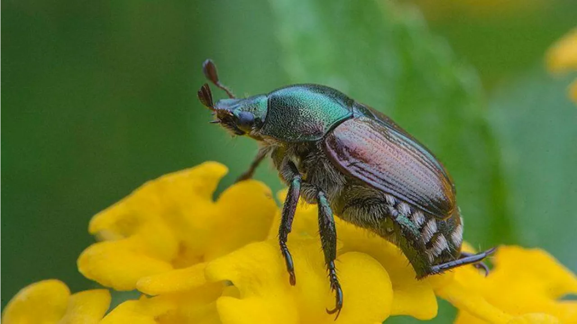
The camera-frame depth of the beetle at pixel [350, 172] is 5 cm.
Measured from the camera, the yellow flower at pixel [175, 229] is 5 cm away.
